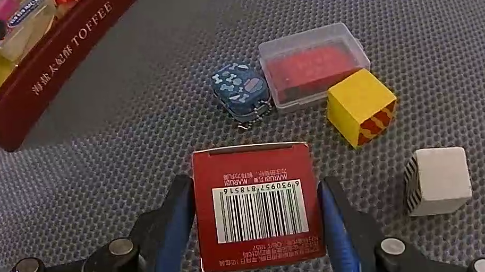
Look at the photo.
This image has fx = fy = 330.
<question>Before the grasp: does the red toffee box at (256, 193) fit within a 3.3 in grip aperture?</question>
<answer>yes</answer>
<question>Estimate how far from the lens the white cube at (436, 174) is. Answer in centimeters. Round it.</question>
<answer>16</answer>
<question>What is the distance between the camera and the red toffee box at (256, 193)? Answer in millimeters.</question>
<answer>110</answer>
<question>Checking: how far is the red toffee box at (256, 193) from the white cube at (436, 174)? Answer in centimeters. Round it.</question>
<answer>11</answer>
